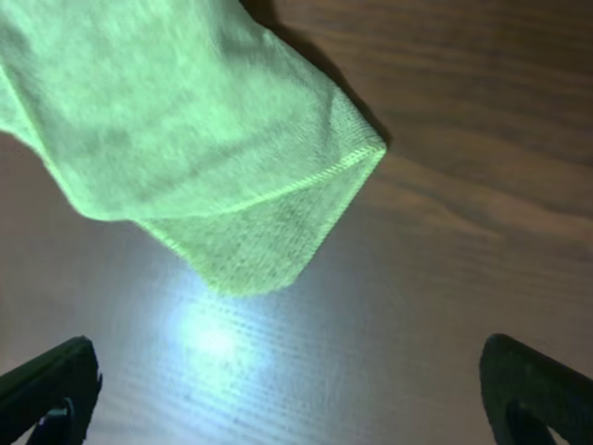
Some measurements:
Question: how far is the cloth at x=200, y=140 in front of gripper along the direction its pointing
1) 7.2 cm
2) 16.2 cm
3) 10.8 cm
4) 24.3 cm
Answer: 2)

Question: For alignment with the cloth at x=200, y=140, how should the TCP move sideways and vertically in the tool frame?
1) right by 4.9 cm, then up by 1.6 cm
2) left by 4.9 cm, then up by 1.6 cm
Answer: 2)

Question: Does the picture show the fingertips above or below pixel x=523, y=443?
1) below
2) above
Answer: 2)

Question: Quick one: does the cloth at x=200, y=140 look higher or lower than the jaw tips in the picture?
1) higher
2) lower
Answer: 1)

